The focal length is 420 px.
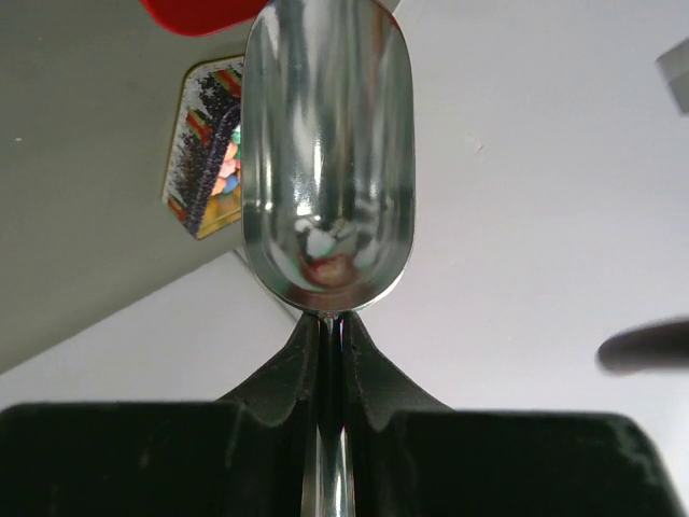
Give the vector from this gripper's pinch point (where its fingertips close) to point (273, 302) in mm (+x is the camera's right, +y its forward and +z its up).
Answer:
(-122, 604, -51)

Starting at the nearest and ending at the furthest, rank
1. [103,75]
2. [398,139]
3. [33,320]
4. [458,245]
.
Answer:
[398,139]
[103,75]
[33,320]
[458,245]

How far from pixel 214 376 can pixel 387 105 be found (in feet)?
1.942

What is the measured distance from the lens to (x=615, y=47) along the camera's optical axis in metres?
0.373

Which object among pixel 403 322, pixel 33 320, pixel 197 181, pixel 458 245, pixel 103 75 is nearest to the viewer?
pixel 103 75

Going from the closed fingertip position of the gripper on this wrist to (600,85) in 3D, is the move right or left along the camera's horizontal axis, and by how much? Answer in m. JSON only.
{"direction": "right", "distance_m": 0.243}

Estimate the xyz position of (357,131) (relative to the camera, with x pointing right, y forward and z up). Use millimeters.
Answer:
(4, 115, 36)

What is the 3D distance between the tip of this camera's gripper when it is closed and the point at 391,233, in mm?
42

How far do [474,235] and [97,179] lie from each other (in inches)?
16.10

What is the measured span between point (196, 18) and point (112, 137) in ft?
0.356

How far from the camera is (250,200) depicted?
120 millimetres

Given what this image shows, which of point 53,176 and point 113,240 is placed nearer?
point 53,176

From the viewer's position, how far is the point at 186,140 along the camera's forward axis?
1.136ft

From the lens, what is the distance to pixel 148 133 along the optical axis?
0.330 metres

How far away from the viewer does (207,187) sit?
0.360 metres

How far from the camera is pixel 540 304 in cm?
51.5

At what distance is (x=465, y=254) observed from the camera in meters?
0.545

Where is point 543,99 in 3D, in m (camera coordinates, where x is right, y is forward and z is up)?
(0.201, 0.422, 0.164)

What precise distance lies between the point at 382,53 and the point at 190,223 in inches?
13.21

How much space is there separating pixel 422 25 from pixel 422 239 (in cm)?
25.7

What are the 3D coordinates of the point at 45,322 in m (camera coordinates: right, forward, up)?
(-0.321, 0.448, -0.065)

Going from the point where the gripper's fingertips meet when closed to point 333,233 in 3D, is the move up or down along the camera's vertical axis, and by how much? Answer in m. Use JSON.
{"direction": "up", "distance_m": 0.028}

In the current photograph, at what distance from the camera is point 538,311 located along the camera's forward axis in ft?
1.705

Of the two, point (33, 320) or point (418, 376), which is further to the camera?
point (418, 376)

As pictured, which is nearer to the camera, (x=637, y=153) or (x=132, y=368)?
(x=637, y=153)

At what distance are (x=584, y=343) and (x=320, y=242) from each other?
49.4 cm

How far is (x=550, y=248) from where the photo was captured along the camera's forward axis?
0.479m
